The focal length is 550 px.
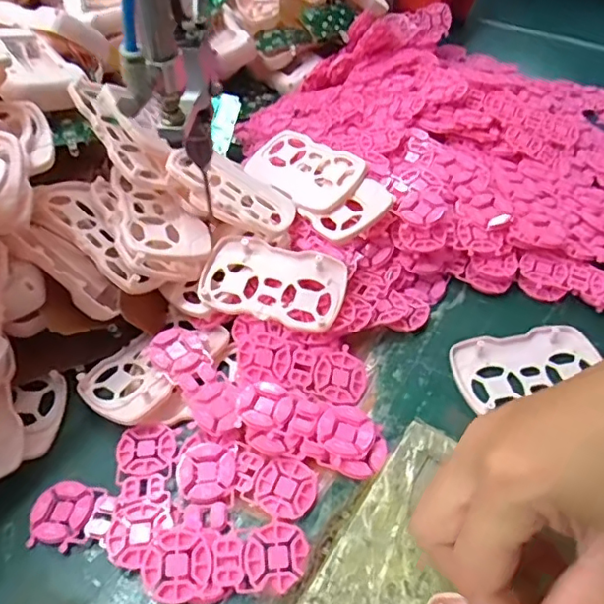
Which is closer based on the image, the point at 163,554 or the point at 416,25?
the point at 163,554

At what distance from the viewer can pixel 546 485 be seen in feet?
0.571

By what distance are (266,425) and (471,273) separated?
0.181m

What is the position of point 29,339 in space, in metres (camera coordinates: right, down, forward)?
(-0.162, 0.023, 0.329)

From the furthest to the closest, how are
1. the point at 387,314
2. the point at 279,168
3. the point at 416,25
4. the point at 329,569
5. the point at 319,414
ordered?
the point at 416,25 → the point at 279,168 → the point at 387,314 → the point at 319,414 → the point at 329,569

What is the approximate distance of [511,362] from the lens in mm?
335

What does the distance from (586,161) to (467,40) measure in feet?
1.031

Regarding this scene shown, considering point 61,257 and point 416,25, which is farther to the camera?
point 416,25

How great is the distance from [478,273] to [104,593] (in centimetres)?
28.7

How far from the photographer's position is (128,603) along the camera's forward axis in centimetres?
25.2

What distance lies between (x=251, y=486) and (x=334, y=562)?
0.205 ft

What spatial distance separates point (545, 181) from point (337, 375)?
235 millimetres

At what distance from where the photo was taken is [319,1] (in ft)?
1.864

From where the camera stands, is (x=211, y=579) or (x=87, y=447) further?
(x=87, y=447)

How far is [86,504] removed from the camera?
0.917ft

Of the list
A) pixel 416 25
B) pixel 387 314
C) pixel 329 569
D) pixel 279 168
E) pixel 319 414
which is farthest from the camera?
pixel 416 25

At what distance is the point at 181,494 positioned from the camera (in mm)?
279

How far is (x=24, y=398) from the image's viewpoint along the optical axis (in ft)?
1.058

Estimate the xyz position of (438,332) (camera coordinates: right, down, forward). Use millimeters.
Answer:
(88, 20, 358)

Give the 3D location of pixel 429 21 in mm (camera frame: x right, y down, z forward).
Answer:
(133, -293, 578)

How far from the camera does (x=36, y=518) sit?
10.87 inches

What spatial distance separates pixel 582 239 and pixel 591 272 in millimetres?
30

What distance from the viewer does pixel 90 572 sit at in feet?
0.862
